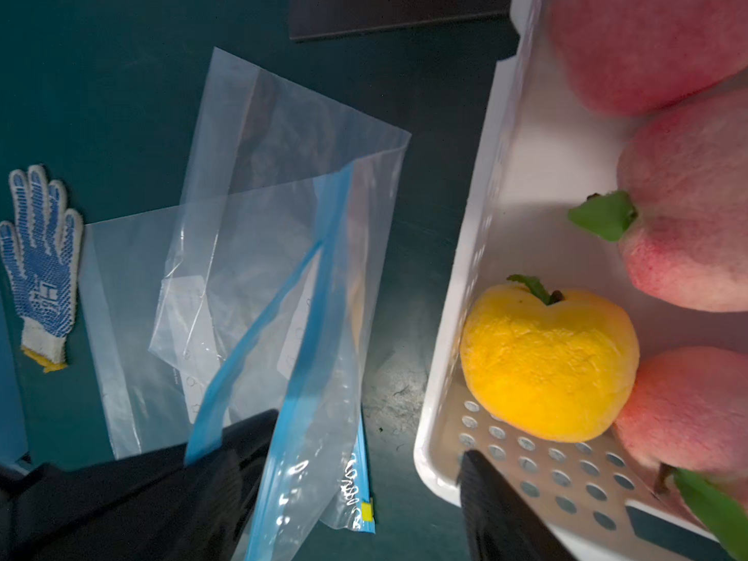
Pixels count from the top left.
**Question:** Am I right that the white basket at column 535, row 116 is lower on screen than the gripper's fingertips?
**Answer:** No.

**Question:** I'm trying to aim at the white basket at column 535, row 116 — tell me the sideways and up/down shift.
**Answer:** Right by 0.104 m; up by 0.079 m.

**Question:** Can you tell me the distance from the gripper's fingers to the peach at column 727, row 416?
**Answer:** About 0.153 m.

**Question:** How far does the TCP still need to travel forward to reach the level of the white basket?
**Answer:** About 0.145 m.

